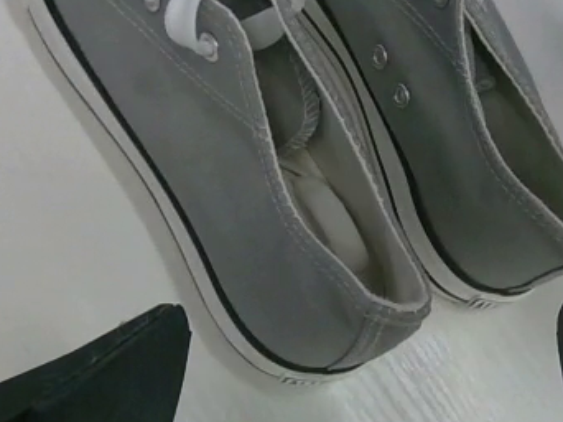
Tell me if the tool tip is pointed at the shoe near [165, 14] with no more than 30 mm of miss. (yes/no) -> no
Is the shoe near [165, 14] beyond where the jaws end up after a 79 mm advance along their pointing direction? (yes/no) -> yes
